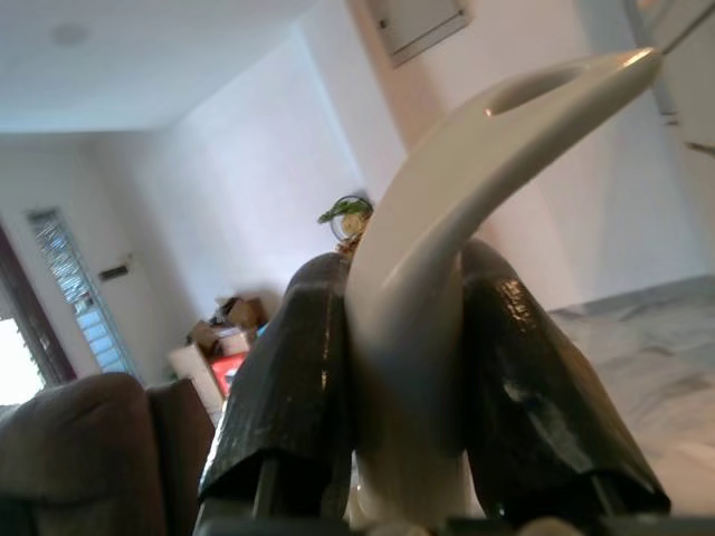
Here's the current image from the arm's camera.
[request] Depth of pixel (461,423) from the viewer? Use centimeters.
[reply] Roughly 7 cm from the viewpoint.
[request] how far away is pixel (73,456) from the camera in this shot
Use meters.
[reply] It's 0.83 m away.
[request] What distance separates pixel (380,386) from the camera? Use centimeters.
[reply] Depth: 7 cm.
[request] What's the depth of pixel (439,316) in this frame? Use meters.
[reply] I'd estimate 0.06 m.
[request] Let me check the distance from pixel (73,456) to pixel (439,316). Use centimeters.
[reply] 100 cm or so.
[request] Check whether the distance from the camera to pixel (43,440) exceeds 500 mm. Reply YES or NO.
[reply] YES
